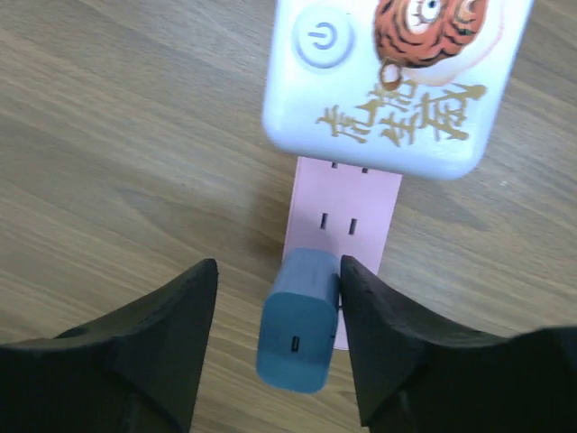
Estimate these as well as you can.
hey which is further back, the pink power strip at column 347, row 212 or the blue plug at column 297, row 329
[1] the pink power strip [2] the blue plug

[1]

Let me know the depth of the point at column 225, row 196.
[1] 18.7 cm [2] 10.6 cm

[1]

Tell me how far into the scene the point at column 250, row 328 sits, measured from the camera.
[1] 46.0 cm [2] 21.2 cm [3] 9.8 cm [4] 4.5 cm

[2]

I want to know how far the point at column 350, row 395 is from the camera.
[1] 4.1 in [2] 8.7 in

[2]

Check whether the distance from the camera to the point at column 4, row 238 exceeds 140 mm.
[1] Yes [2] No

[1]

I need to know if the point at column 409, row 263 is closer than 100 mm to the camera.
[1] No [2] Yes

[1]

